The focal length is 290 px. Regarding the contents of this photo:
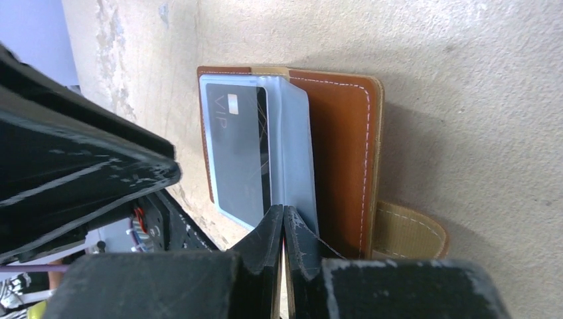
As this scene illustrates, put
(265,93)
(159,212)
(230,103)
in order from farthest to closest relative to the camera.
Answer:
(159,212)
(230,103)
(265,93)

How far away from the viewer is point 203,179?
24.7cm

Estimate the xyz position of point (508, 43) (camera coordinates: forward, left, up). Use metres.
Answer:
(0.083, -0.064, 0.035)

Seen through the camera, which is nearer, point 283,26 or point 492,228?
point 492,228

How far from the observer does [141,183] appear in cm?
14.6

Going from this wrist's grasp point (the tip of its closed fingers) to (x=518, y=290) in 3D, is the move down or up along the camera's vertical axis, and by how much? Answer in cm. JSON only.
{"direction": "down", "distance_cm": 1.8}

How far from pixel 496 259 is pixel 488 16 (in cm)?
8.0

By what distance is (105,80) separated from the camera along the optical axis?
0.374 meters

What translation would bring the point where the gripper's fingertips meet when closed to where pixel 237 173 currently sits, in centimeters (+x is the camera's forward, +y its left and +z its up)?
(2.8, 2.8, 2.0)

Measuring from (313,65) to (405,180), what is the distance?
0.066 metres

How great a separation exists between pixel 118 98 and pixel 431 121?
37.0 centimetres

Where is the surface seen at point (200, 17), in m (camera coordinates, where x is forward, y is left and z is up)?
(0.186, 0.056, 0.095)

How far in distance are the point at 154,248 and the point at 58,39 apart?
1.290 ft

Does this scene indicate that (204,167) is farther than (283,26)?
Yes

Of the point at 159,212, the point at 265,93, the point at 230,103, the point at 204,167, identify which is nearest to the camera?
the point at 265,93

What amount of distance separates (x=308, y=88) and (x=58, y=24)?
0.544 meters

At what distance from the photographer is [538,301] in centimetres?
9.5

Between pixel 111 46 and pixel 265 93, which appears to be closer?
pixel 265 93

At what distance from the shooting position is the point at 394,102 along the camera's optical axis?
0.112 m

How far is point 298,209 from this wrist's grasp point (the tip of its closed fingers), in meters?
0.013

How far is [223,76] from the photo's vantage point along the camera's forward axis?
16.2cm

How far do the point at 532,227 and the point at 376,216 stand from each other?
0.053 m

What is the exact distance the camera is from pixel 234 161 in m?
0.175

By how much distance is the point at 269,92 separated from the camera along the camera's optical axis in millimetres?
136

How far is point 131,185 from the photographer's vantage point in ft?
0.469

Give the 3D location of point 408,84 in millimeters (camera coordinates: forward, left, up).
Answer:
(106, -45, 29)

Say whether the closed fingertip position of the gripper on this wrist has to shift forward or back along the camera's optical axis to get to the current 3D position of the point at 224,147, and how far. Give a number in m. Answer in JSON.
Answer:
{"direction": "forward", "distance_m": 0.032}
